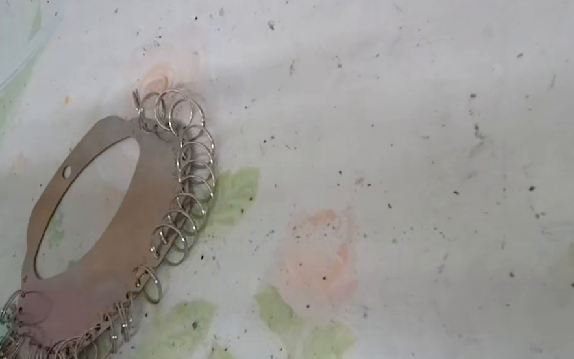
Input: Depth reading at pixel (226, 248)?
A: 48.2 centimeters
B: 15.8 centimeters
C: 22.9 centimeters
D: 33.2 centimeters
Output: C
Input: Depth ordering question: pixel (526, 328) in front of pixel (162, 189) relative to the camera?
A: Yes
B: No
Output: A
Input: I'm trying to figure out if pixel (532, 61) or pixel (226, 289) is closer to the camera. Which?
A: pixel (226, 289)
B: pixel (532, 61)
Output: B
